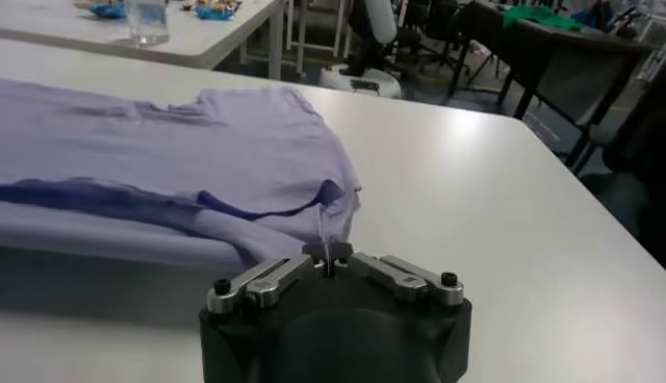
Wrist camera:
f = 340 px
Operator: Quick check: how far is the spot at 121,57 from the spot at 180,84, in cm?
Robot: 18.1 cm
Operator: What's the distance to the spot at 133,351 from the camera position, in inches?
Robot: 8.9 in
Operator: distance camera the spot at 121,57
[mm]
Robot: 655 mm
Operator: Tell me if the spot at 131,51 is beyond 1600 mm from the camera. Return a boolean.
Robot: False
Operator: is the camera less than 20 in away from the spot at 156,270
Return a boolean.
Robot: True
